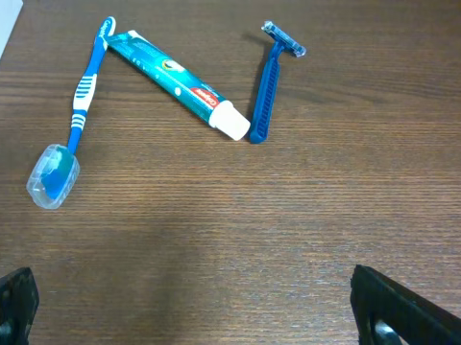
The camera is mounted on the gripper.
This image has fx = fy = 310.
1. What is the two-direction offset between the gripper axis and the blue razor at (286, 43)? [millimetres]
right: 85 millimetres, then up: 61 millimetres
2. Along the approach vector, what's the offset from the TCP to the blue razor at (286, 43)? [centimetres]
21.7 centimetres
